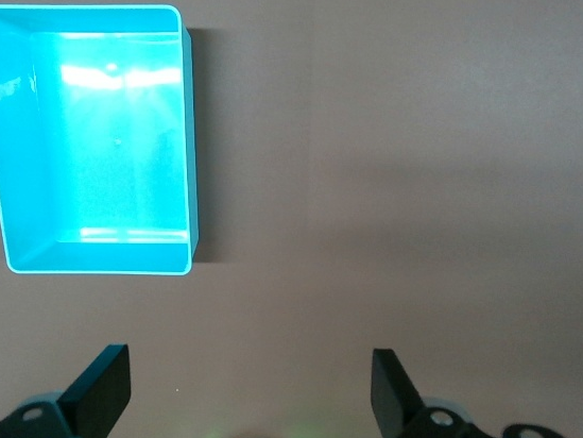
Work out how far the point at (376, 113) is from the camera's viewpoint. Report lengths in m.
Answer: 0.582 metres
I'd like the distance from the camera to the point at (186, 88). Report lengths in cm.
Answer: 51.2 centimetres
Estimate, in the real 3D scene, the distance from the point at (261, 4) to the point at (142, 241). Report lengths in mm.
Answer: 377 millimetres
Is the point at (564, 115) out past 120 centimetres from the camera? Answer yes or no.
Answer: no
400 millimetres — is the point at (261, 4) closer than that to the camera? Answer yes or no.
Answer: no
